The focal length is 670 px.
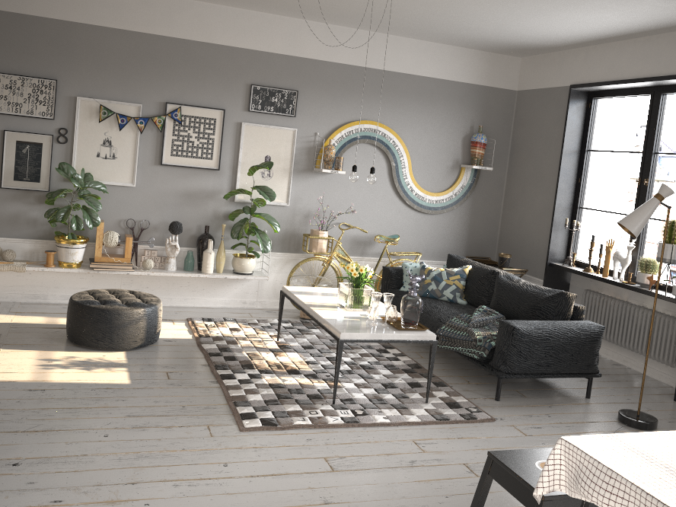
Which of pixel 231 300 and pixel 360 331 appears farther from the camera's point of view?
pixel 231 300

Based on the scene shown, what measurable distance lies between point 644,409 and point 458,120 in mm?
3647

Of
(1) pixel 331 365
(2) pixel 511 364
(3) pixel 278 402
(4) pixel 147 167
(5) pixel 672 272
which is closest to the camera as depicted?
(3) pixel 278 402

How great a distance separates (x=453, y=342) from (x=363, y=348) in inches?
33.9

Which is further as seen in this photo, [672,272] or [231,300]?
[672,272]

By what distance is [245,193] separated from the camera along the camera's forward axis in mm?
6626

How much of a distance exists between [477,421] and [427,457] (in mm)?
742

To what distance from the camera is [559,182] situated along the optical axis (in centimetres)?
693

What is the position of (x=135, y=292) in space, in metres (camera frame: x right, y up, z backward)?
(-1.71, -0.33, -5.68)

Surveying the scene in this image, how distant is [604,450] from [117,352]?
3824mm

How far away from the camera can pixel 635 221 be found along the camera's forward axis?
4.66 metres

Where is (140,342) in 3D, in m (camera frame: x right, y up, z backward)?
(-1.53, -0.69, -5.23)

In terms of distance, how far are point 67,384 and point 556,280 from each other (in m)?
4.91

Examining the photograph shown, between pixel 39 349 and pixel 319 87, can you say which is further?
pixel 319 87

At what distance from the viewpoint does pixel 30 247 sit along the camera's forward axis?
620 cm

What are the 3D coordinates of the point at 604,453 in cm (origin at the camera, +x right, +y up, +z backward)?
(87, -65, -226)

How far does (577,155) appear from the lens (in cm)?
696

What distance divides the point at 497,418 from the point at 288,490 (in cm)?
187

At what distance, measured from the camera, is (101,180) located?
20.7 ft

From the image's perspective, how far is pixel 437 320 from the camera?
5.84m

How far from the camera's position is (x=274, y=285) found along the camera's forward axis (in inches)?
279

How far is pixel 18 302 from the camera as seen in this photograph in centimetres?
621

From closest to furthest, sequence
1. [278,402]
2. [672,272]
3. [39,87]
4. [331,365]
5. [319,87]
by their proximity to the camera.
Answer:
[278,402], [331,365], [39,87], [319,87], [672,272]
